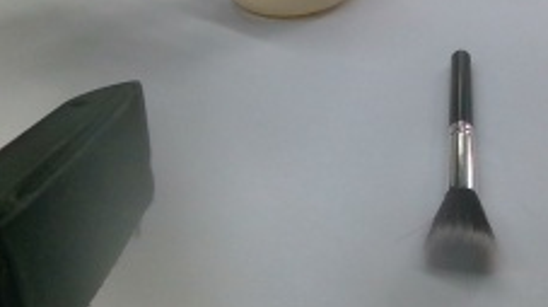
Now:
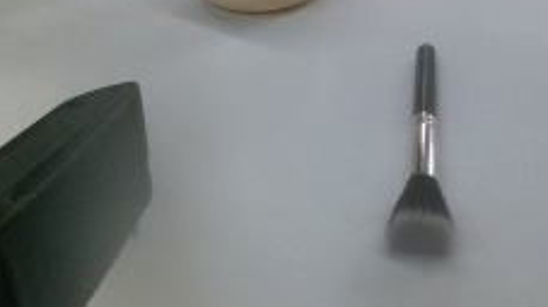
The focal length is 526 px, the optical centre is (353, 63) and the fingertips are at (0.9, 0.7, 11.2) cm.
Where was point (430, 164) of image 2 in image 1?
[469, 177]
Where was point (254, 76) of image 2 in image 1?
[285, 81]
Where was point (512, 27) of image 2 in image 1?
out of view
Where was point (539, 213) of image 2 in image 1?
out of view
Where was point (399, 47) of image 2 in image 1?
[433, 52]
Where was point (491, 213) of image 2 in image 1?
[533, 229]
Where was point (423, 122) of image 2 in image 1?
[460, 131]
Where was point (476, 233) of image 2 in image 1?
[518, 249]
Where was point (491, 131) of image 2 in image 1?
[530, 142]
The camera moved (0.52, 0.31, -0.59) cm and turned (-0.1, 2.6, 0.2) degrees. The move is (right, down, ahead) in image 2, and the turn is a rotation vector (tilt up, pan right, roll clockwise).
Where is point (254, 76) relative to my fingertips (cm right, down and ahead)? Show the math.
Same point in image 1: (285, 81)
Lens distortion: small
Without the rotation = (285, 81) rotated by (0.1, -2.6, -0.2) degrees = (261, 80)
Parallax in x = 261 − 254 = 7 px, too small to triangulate
Depth ≈ 31.5 cm
Right of the camera = (x − centre x) × depth ÷ focal length = (254 − 353) × 31.5 ÷ 526 = -5.9 cm
Down from the camera = (y − centre y) × depth ÷ focal length = (76 − 63) × 31.5 ÷ 526 = 0.8 cm
Offset = (right, down, depth) − fingertips = (-5.9, 0.8, 31.5) − (0.9, 0.7, 11.2) = (-6.8, 0.1, 20.3) cm
Between the fingers? no
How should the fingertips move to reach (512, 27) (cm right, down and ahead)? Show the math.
Same point in image 1: out of view, so can't triangulate
Depth ≈ 35.5 cm
Right of the camera = (x − centre x) × depth ÷ focal length = (512 − 353) × 35.5 ÷ 526 = 10.7 cm
Down from the camera = (y − centre y) × depth ÷ focal length = (27 − 63) × 35.5 ÷ 526 = -2.4 cm
Offset = (right, down, depth) − fingertips = (10.7, -2.4, 35.5) − (0.9, 0.7, 11.2) = (9.8, -3.1, 24.3) cm
Between the fingers? no
